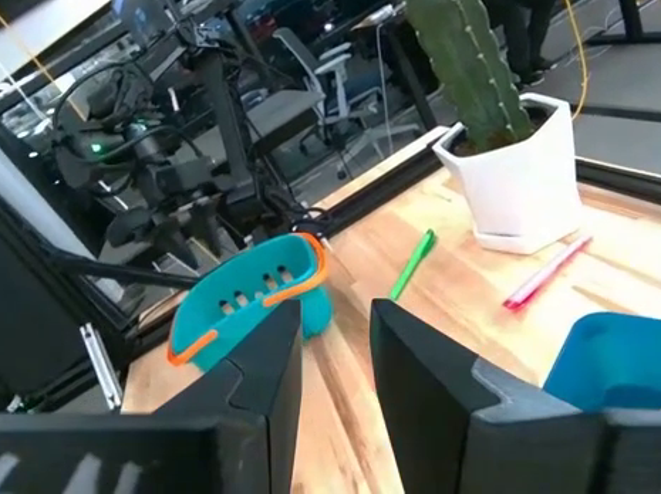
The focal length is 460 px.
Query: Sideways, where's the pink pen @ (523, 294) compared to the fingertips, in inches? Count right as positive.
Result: 8.7
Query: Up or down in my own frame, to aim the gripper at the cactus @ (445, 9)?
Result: up
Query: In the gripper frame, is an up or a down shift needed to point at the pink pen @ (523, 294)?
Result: down
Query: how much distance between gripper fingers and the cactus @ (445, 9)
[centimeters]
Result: 42.2
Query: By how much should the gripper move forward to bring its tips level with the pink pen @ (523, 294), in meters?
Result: 0.327
